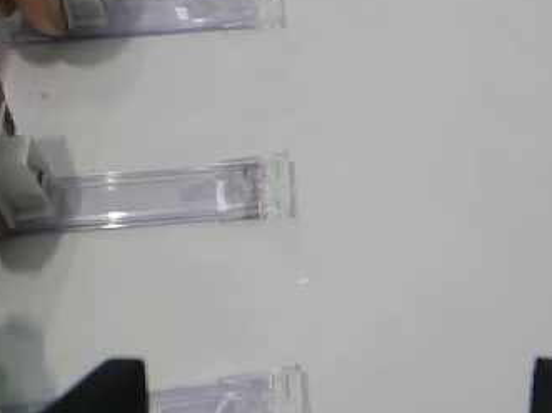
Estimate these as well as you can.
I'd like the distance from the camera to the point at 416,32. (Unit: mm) It's roughly 476 millimeters from the lens.
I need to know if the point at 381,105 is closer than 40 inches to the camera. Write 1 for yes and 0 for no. 1
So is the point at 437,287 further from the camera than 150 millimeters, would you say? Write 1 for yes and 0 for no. 1
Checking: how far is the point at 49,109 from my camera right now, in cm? Roughly 44.2 centimeters.
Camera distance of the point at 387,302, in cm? About 35.0 centimeters from the camera.
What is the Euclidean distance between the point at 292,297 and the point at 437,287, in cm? Just about 6.4 centimeters.
